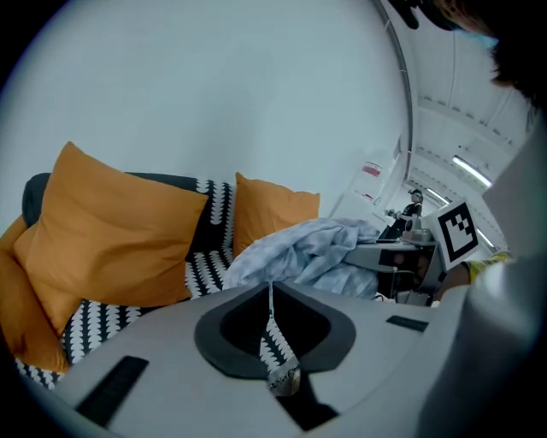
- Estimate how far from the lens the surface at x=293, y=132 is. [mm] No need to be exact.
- 562mm
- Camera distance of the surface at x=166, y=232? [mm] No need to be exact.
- 292mm
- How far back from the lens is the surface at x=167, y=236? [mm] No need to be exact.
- 293mm
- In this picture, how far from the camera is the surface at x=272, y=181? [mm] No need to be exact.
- 667mm
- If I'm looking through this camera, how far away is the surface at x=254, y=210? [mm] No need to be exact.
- 467mm
